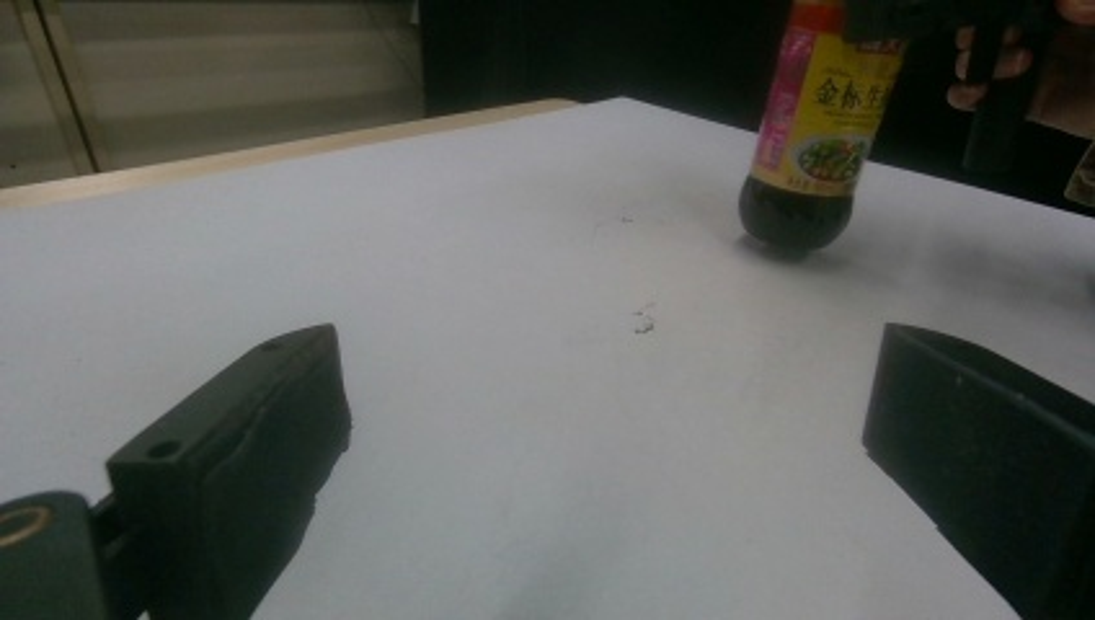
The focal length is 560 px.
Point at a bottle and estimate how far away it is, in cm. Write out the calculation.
Position in the image: (835, 73)
Endpoints: (782, 249), (844, 41)
Size in the image = sqrt((844 - 782)**2 + (249 - 41)**2) = 217 px
True size ~ 11.2 cm
Distance = focal length * true size / size in the image = 560 * 11.2 / 217 = 28.9 cm
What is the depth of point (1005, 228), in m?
0.443
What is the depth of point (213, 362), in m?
0.223
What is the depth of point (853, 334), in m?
0.284
